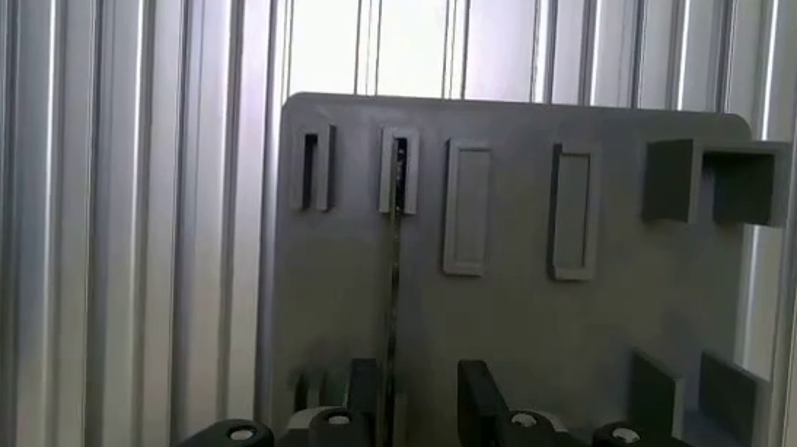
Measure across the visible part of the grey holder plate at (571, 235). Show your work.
True span ≈ 20.8 cm
Edge pixels: (272, 305), (735, 329)
Span in pixels = √((735 − 272)² + (329 − 305)²) = 464 px
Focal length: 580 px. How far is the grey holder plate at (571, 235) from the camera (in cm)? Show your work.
Depth = focal length × true span ÷ span in pixels = 580 × 20.8 ÷ 464 = 26.0 cm
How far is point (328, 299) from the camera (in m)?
0.255
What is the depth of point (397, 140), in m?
0.229
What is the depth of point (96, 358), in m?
0.263
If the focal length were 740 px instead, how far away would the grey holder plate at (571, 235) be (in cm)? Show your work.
Depth = focal length × true span ÷ span in pixels = 740 × 20.8 ÷ 464 = 33.2 cm
